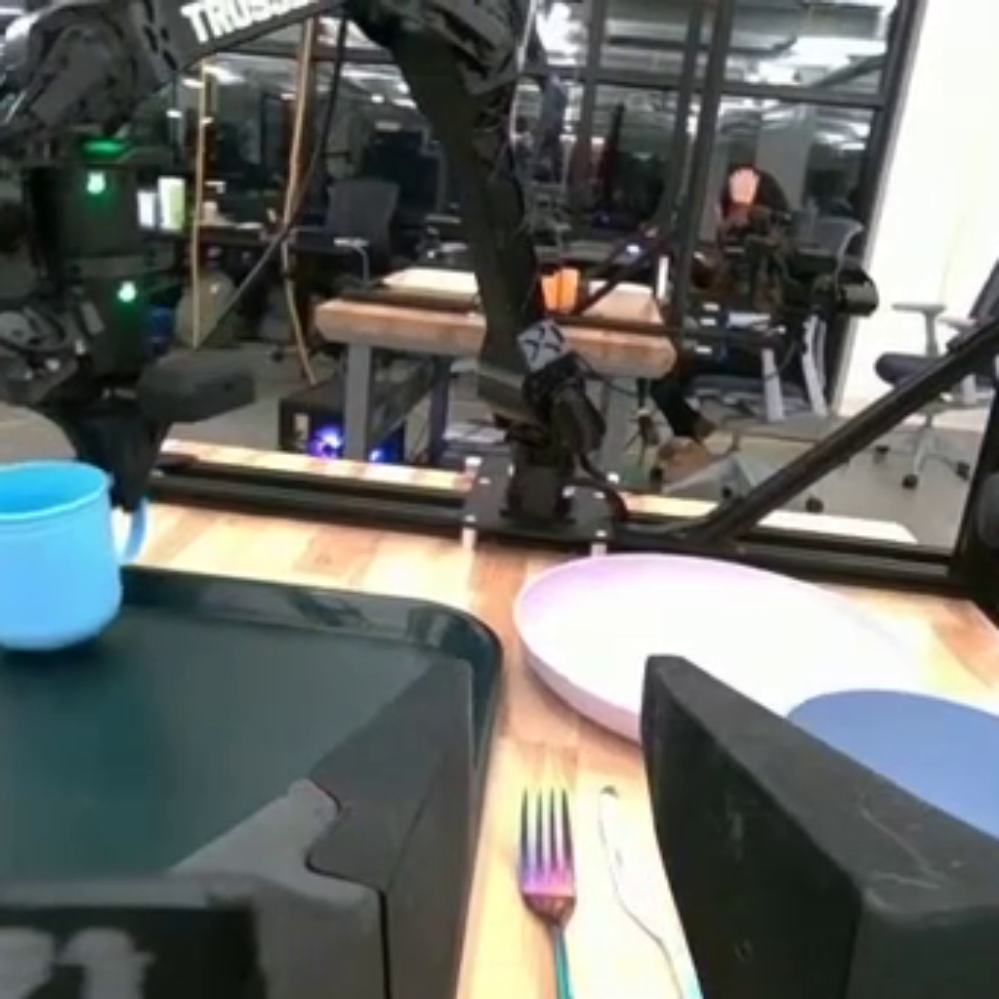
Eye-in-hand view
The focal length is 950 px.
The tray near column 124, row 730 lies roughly 17.3 inches from the fingertips.
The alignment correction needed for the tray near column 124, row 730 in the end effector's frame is 7.8 inches left and 8.2 inches down.
